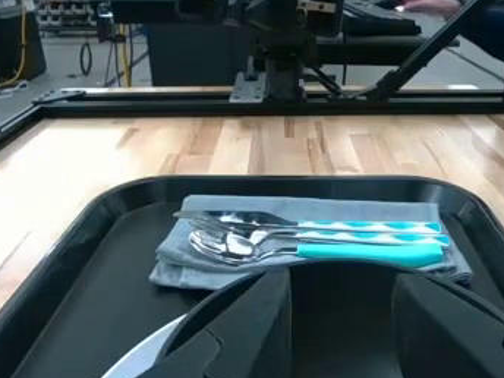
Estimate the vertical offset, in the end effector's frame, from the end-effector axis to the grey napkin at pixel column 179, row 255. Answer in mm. Down 103 mm.
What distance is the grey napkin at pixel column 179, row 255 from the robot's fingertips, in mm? Approx. 272 mm.
